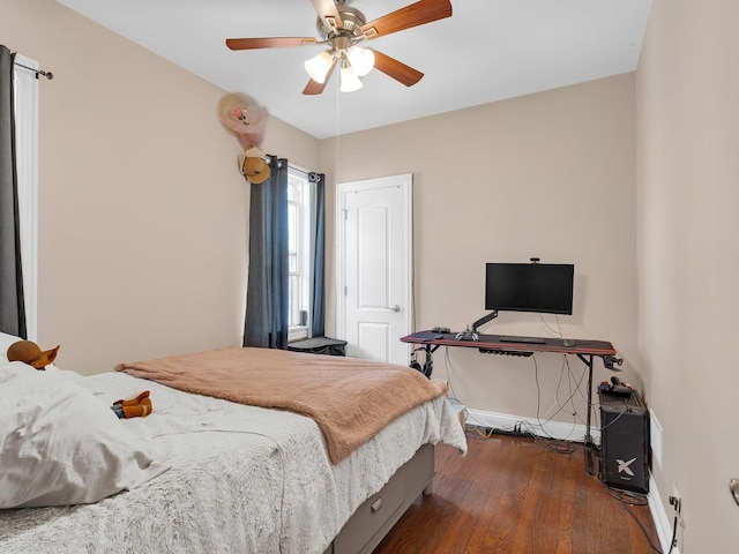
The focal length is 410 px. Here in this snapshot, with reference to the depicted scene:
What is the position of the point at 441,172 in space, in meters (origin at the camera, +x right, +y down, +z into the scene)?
(0.67, -0.97, 3.78)

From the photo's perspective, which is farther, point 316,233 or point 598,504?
point 316,233

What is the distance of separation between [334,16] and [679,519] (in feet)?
8.95

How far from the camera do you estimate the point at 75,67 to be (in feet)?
7.73

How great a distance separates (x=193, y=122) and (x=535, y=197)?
9.05 feet

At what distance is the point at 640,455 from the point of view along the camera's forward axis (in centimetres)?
237

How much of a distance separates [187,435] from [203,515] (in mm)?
316

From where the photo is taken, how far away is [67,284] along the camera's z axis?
2.30 m

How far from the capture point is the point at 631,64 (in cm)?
295

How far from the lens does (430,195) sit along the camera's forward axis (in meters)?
3.83

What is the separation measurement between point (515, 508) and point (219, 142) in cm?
326

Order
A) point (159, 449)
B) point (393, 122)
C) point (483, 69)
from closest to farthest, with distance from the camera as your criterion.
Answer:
point (159, 449), point (483, 69), point (393, 122)

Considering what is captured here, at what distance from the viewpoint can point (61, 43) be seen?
2301mm

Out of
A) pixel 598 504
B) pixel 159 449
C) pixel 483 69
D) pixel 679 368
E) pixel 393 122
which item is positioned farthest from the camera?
pixel 393 122

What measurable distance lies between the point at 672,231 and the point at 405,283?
7.52 ft

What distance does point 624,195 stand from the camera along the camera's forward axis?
307 centimetres

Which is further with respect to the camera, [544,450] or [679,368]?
[544,450]

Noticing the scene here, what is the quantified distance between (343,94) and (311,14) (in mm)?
1029

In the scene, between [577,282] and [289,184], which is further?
[289,184]

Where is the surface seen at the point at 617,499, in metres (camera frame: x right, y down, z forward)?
(1.43, 1.28, 2.35)

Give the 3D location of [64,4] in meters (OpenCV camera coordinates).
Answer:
(-1.72, -1.54, 2.30)

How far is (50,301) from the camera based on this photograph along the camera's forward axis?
2225mm

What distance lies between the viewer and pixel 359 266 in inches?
165
